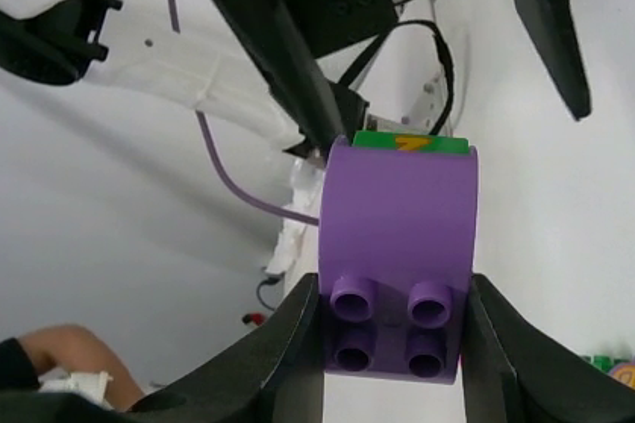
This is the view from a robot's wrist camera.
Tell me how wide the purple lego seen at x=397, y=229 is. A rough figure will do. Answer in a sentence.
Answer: Measured across, the purple lego seen at x=397, y=229 comes to 3 cm.
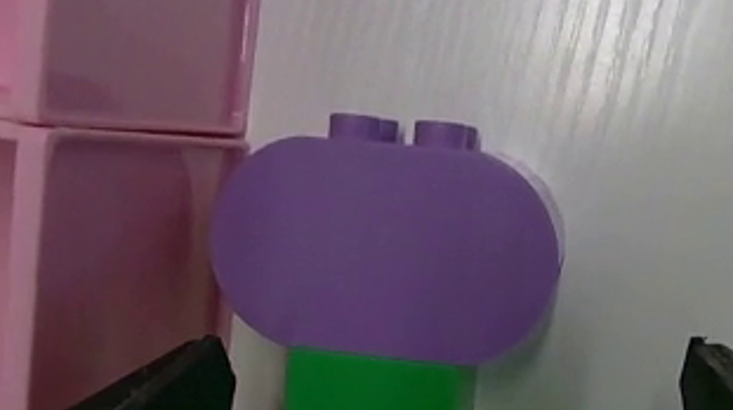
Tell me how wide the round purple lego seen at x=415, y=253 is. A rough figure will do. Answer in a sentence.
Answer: Measured across, the round purple lego seen at x=415, y=253 comes to 4 cm.
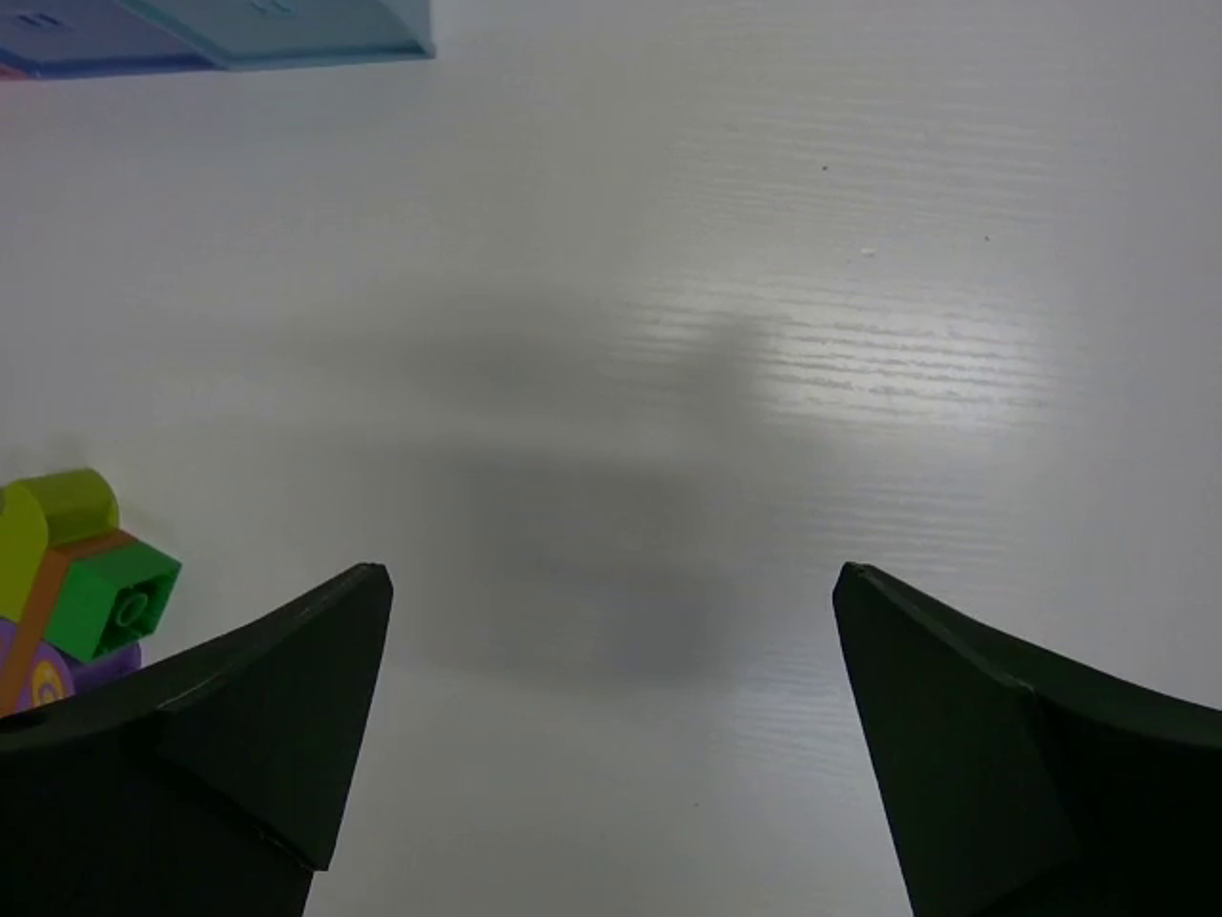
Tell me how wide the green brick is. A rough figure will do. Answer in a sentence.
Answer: Measured across, the green brick comes to 4 cm.
